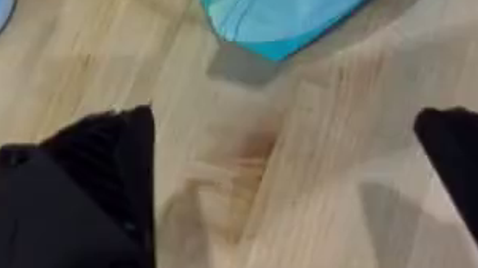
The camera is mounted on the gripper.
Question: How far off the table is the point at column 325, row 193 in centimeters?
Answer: It's 0.0 cm up.

